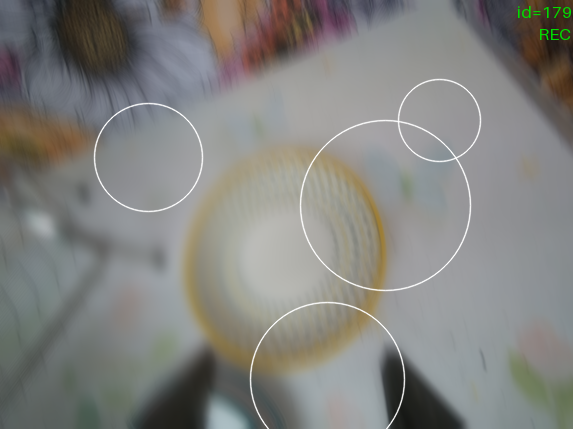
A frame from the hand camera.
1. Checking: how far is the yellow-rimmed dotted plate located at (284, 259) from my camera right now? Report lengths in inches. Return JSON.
{"result_in": 10.9}
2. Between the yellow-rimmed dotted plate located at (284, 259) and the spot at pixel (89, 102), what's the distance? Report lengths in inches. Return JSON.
{"result_in": 17.9}
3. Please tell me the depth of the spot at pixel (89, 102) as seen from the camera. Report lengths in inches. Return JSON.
{"result_in": 17.9}
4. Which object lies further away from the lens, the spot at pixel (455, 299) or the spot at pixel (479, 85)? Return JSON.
{"result": "spot at pixel (479, 85)"}
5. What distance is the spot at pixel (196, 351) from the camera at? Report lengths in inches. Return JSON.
{"result_in": 11.6}
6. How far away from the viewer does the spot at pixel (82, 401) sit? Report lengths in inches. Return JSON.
{"result_in": 12.3}
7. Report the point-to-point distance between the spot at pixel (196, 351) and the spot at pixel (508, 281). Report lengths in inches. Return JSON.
{"result_in": 13.9}
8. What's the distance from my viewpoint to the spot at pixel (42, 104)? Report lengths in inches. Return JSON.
{"result_in": 17.3}
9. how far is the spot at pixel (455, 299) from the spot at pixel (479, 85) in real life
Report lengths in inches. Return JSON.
{"result_in": 10.8}
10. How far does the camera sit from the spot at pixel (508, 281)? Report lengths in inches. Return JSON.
{"result_in": 9.0}
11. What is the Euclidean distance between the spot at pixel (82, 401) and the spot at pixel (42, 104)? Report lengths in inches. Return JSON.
{"result_in": 17.5}
